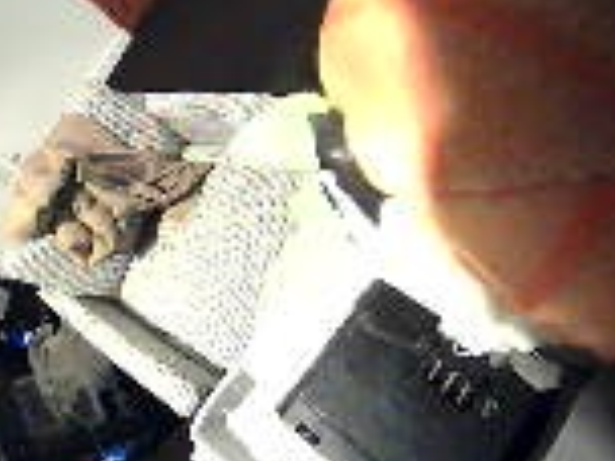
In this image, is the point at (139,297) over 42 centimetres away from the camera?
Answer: yes
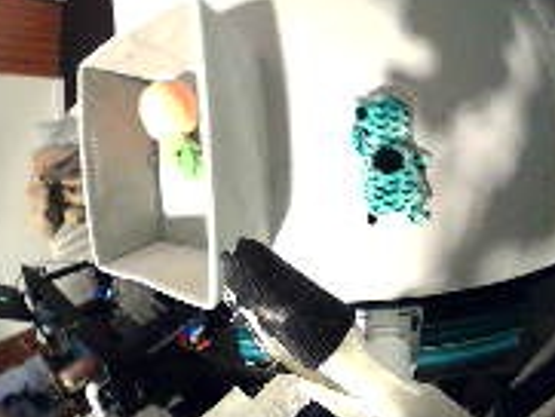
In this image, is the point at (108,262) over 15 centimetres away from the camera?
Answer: yes
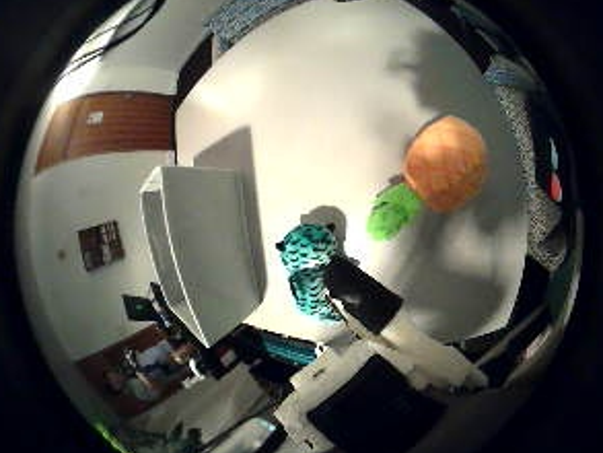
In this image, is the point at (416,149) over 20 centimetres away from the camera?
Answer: no
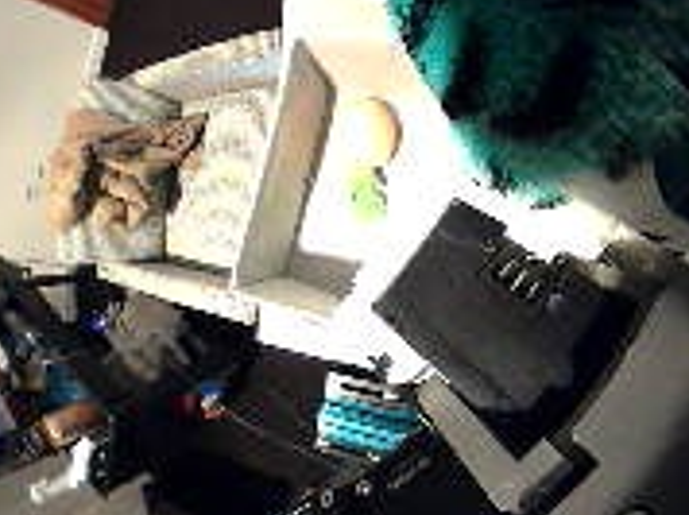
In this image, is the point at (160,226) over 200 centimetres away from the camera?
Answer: no
